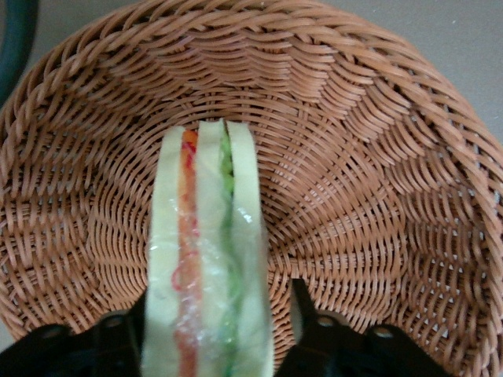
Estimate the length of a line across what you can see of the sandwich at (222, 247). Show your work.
Physical size ~ 5.1 cm
Edge pixels: (148, 247), (266, 247)
Apparent size = 266 - 148 = 118 px
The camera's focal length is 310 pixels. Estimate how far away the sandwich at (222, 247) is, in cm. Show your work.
Distance = focal length * physical size / apparent size = 310 * 5.1 / 118 = 13.4 cm
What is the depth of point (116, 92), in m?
0.16
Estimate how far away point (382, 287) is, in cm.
19.1
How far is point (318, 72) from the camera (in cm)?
14.1
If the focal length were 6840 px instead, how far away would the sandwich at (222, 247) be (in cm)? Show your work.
Distance = focal length * physical size / apparent size = 6840 * 5.1 / 118 = 295.6 cm
